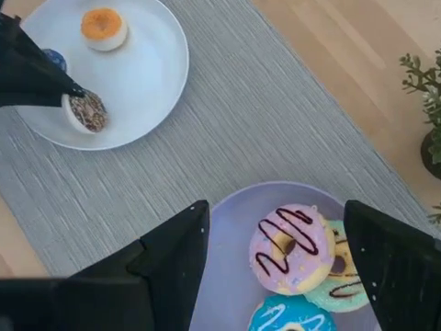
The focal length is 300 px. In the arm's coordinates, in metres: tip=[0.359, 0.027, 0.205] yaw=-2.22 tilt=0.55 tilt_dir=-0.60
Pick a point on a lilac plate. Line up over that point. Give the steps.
Lilac plate: pixel (224, 230)
Where the gripper would land: (273, 223)
Gap right in the image ~ -0.051 m
Gap up in the image ~ -0.007 m
Image right, in the arm's axes = (cos(yaw), sin(yaw)) = (cos(-2.22), sin(-2.22)) = (-0.605, -0.797)
Image up, in the arm's axes = (-sin(yaw), cos(yaw)) = (0.797, -0.605)
Move = gap right * image right + gap up * image up = -0.051 * (-0.605, -0.797) + (-0.007) * (0.797, -0.605) = (0.025, 0.045) m
Goal = tip + move = (0.359, 0.027) + (0.025, 0.045) = (0.384, 0.072) m
Length of the move = sqrt(0.025**2 + 0.045**2) = 0.051 m
Lined up already (within 0.02 m)? 0.051 >= 0.02, so no
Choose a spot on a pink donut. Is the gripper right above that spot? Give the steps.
Pink donut: pixel (292, 246)
Where the gripper would land: (273, 223)
Gap right in the image ~ 0.017 m
Gap up in the image ~ -0.021 m
Image right, in the arm's axes = (cos(yaw), sin(yaw)) = (cos(-2.22), sin(-2.22)) = (-0.605, -0.797)
Image up, in the arm's axes = (-sin(yaw), cos(yaw)) = (0.797, -0.605)
Move = gap right * image right + gap up * image up = 0.017 * (-0.605, -0.797) + (-0.021) * (0.797, -0.605) = (-0.027, -0.001) m
Goal = tip + move = (0.359, 0.027) + (-0.027, -0.001) = (0.332, 0.026) m
Length of the move = sqrt((-0.027)**2 + (-0.001)**2) = 0.027 m
Lined up (within 0.02 m)? 0.027 >= 0.02, so no
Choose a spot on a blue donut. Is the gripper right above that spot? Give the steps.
Blue donut: pixel (287, 317)
Where the gripper would land: (273, 223)
Gap right in the image ~ 0.012 m
Gap up in the image ~ -0.086 m
Image right, in the arm's axes = (cos(yaw), sin(yaw)) = (cos(-2.22), sin(-2.22)) = (-0.605, -0.797)
Image up, in the arm's axes = (-sin(yaw), cos(yaw)) = (0.797, -0.605)
Move = gap right * image right + gap up * image up = 0.012 * (-0.605, -0.797) + (-0.086) * (0.797, -0.605) = (-0.076, 0.042) m
Goal = tip + move = (0.359, 0.027) + (-0.076, 0.042) = (0.283, 0.069) m
Length of the move = sqrt((-0.076)**2 + 0.042**2) = 0.087 m
Lined up (within 0.02 m)? 0.087 >= 0.02, so no
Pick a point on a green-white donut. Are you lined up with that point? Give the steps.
Green-white donut: pixel (337, 281)
Where the gripper would land: (273, 223)
Gap right in the image ~ 0.055 m
Gap up in the image ~ -0.050 m
Image right, in the arm's axes = (cos(yaw), sin(yaw)) = (cos(-2.22), sin(-2.22)) = (-0.605, -0.797)
Image up, in the arm's axes = (-sin(yaw), cos(yaw)) = (0.797, -0.605)
Move = gap right * image right + gap up * image up = 0.055 * (-0.605, -0.797) + (-0.050) * (0.797, -0.605) = (-0.073, -0.014) m
Goal = tip + move = (0.359, 0.027) + (-0.073, -0.014) = (0.286, 0.013) m
Length of the move = sqrt((-0.073)**2 + (-0.014)**2) = 0.074 m
Lined up (within 0.02 m)? 0.074 >= 0.02, so no
